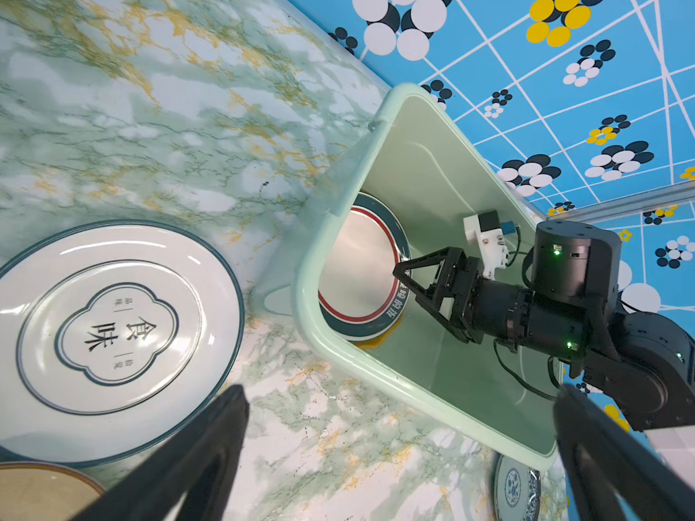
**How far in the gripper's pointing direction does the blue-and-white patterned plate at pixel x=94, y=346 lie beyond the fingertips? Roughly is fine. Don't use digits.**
One hundred twenty-nine millimetres.

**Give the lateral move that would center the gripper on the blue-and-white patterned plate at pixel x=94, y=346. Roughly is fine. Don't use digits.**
Two hundred fifty-two millimetres left.

